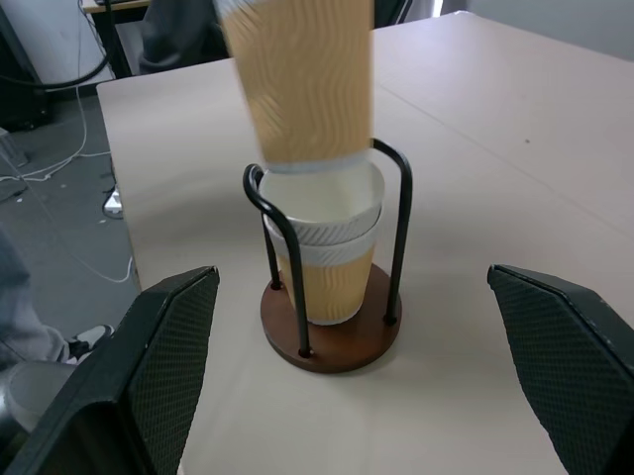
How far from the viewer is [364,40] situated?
16.3 centimetres

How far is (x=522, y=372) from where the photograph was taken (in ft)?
0.290

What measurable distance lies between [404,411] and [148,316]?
8.25 inches

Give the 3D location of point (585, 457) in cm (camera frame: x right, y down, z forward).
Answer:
(4.8, 3.8, 6.8)

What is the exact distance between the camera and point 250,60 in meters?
0.163

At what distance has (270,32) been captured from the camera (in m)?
0.151

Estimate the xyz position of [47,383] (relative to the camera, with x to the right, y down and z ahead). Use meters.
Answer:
(-0.269, 0.145, 0.394)

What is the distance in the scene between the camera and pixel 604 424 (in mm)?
63

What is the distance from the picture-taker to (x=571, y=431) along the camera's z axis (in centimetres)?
7.1

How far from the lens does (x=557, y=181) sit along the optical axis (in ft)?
1.336

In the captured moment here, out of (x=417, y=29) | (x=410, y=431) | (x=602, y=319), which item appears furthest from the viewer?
(x=417, y=29)

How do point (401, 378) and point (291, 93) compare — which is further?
point (401, 378)

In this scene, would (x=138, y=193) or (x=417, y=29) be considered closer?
(x=138, y=193)

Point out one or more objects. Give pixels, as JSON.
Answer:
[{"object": "wire cup holder", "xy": [331, 339]}]

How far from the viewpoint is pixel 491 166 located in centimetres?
43.0

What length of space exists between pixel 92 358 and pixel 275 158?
0.145 m

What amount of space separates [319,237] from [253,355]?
111 millimetres

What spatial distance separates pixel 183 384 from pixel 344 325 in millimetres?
208
